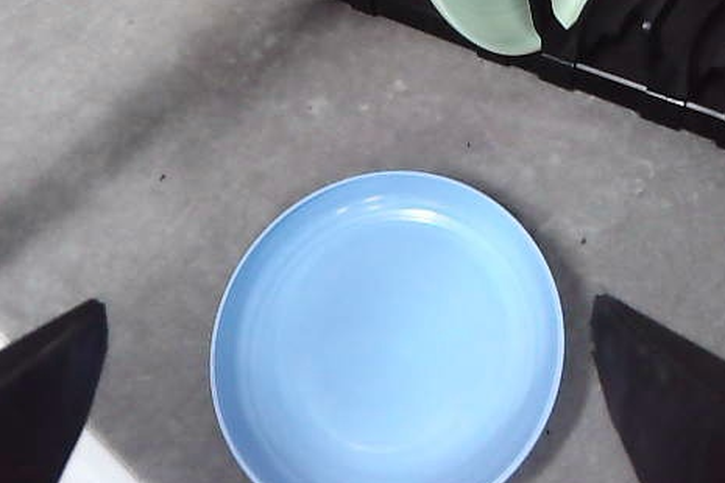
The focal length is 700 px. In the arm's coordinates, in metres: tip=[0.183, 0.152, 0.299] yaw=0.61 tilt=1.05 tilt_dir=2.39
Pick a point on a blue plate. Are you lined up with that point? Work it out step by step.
Blue plate: at (387, 346)
Where the gripper would land if lowered vertically: below the picture
Error right in the picture ≈ -0.070 m
Error up in the picture ≈ 0.099 m
Picture right, in the arm's axes = (cos(yaw), sin(yaw)) = (cos(0.61), sin(0.61)) = (0.820, 0.573)
Picture up, in the arm's axes = (-sin(yaw), cos(yaw)) = (-0.573, 0.820)
Move = error right × picture right + error up × picture up = -0.070 × (0.820, 0.573) + 0.099 × (-0.573, 0.820) = (-0.114, 0.041) m
Goal = tip + move = (0.183, 0.152) + (-0.114, 0.041) = (0.069, 0.193) m
Length of the move = √((-0.114)² + 0.041²) = 0.121 m
Lined up (within 0.02 m)? 0.121 ≥ 0.02, so no
